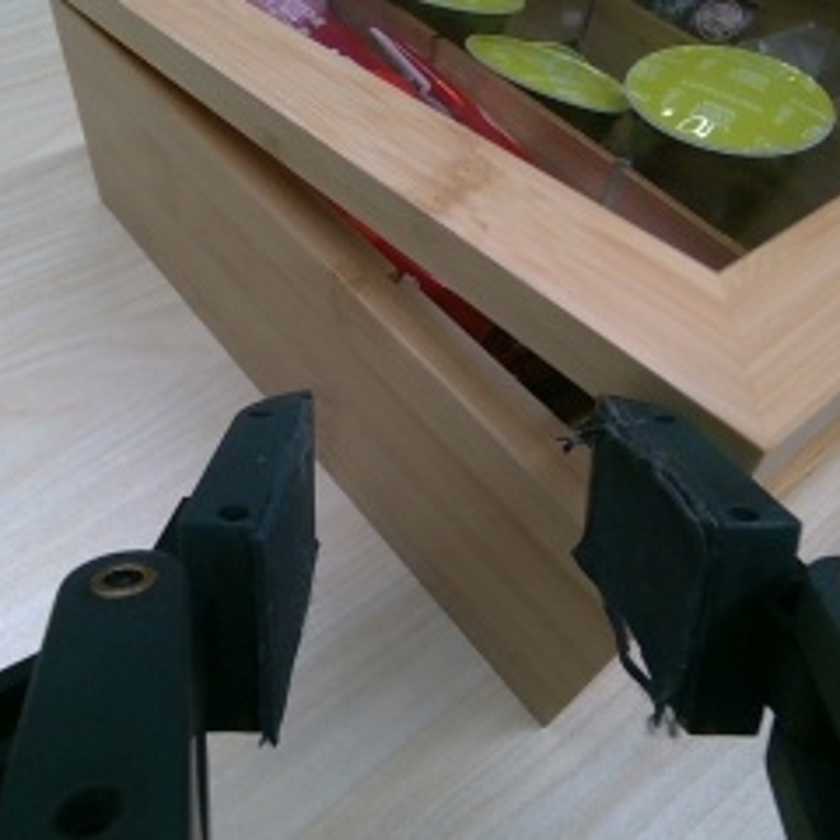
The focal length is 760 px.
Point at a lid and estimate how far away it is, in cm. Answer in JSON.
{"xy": [722, 96], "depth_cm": 19.6}
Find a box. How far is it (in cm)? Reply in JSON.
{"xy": [246, 131], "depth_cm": 16.3}
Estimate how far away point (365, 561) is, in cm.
19.9
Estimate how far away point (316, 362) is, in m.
0.18
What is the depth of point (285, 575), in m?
0.08
